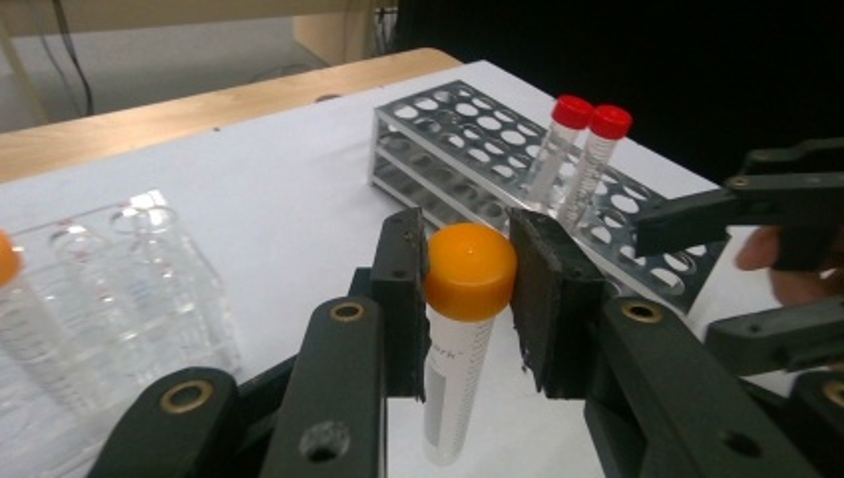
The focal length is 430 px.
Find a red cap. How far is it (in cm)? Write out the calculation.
Position in the image: (610, 124)
Edges: (592, 116), (628, 128)
Size in the image = √((628 - 592)² + (128 - 116)²) = 38 px
Actual size ≈ 2.0 cm
Depth = focal length · actual size / size in the image = 430 · 2.0 / 38 = 22.6 cm
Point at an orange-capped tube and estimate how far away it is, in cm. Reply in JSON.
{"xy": [470, 277], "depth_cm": 9.7}
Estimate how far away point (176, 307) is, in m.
0.18
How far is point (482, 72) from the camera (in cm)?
59.0
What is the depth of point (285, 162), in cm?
37.5
